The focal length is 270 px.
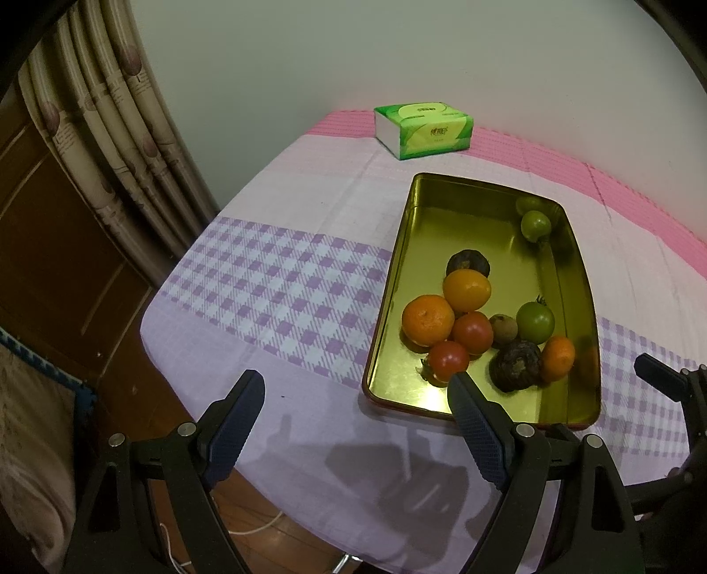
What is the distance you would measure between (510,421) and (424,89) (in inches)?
22.40

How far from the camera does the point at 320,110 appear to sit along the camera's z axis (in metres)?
0.530

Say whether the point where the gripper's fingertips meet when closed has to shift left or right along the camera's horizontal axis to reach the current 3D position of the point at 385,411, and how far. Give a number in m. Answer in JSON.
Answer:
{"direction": "right", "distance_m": 0.023}

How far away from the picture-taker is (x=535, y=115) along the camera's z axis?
347 mm

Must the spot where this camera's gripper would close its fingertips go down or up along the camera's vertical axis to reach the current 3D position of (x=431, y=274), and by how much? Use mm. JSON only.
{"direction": "up", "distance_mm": 56}

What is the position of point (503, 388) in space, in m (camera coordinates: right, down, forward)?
(0.116, 0.072, 0.182)

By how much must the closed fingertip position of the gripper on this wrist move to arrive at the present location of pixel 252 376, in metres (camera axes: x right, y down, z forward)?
(-0.041, -0.003, -0.030)

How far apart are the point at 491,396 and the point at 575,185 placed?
1.313 ft

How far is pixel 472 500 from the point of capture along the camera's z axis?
14.2cm

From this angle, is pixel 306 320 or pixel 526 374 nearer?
pixel 526 374

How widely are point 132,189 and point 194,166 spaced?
0.287m

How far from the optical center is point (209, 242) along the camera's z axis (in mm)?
313

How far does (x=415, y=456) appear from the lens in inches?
6.58

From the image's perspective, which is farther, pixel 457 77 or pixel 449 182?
pixel 457 77

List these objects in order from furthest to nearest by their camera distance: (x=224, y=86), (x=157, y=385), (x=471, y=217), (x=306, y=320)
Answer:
(x=157, y=385), (x=224, y=86), (x=471, y=217), (x=306, y=320)

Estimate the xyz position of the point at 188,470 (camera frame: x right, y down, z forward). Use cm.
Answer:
(-4.4, 4.6, 5.1)

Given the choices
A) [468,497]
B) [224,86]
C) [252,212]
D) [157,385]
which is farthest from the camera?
[157,385]

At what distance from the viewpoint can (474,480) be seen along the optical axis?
0.494 feet

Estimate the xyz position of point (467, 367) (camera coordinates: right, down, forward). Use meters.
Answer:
(0.084, 0.052, 0.186)

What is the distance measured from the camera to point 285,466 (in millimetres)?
170

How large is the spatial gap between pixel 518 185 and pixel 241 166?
818 mm

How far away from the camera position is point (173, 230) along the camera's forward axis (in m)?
0.868

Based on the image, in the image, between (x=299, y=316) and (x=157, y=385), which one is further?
(x=157, y=385)

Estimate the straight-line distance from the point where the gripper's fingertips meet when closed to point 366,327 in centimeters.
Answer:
9.8

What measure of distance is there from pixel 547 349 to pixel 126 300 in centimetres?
136.3

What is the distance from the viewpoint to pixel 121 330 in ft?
2.917

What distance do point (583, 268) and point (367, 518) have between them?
0.269 m
